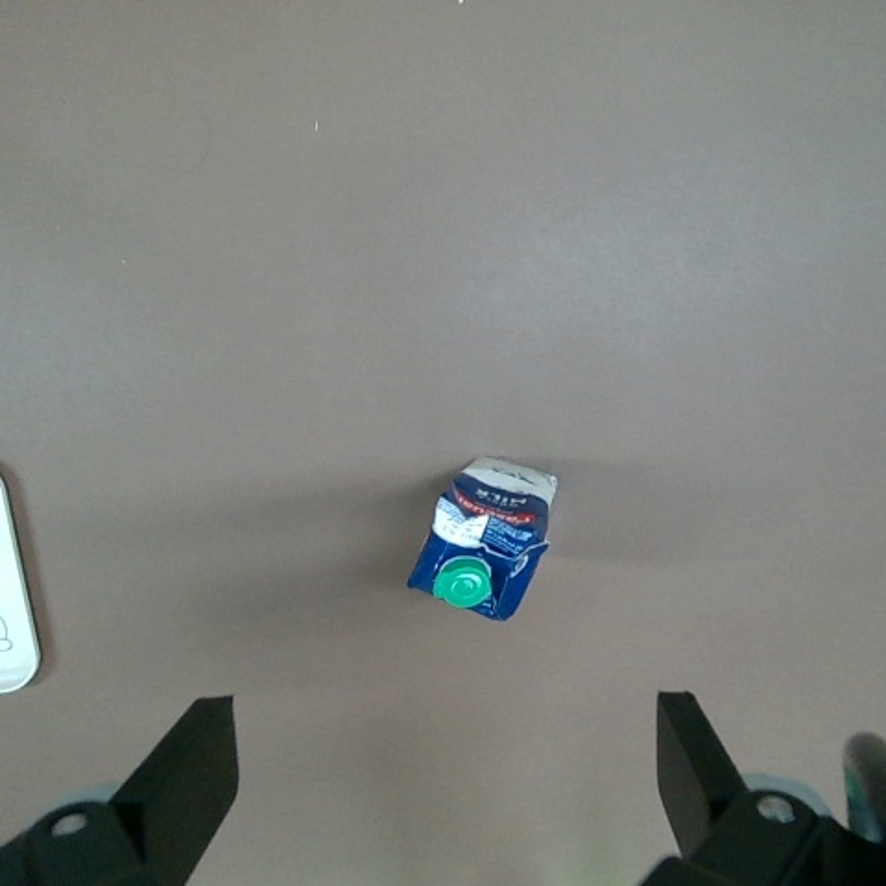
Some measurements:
How far apart are the fingertips and the green cap? I need it in inches. Just the number. 10.7
